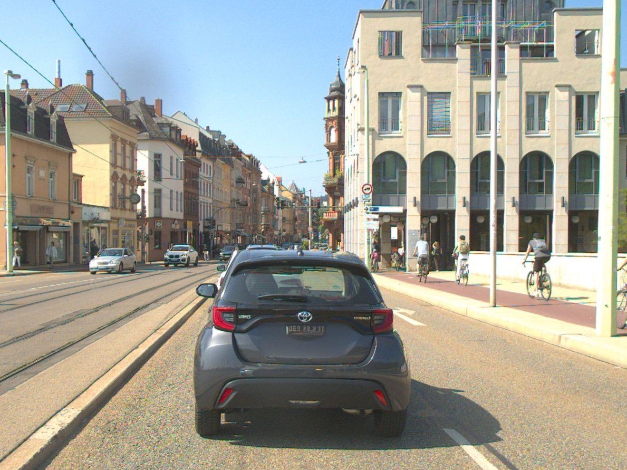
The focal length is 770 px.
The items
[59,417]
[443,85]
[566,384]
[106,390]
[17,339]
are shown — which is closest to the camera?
[59,417]

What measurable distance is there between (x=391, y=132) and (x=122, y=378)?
3851cm

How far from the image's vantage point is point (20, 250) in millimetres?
46312

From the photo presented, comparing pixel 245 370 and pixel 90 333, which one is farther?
pixel 90 333

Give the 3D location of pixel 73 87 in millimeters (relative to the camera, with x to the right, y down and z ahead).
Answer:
(-21896, -12850, 69290)

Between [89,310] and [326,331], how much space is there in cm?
1273

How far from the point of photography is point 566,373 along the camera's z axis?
9.85 m

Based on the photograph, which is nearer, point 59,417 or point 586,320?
point 59,417

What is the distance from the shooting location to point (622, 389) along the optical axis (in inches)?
345

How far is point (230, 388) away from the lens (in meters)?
5.75

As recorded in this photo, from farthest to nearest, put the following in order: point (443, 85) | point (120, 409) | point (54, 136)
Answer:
point (54, 136) > point (443, 85) > point (120, 409)

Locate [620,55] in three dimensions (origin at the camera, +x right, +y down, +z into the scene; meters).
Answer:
(4.86, -2.71, 12.46)

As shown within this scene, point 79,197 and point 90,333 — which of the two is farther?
point 79,197

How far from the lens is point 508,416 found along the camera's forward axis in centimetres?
730

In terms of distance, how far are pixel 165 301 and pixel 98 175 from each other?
159ft

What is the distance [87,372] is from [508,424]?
4604mm

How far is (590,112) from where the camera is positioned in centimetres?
4618

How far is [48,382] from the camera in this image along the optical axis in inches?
314

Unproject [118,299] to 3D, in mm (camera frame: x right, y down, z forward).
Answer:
(-5400, 1711, 21009)

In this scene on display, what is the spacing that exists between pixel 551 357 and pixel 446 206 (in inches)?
1366

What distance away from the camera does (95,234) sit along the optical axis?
65763mm

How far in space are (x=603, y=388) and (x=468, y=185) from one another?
37.2 metres

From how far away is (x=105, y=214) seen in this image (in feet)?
205
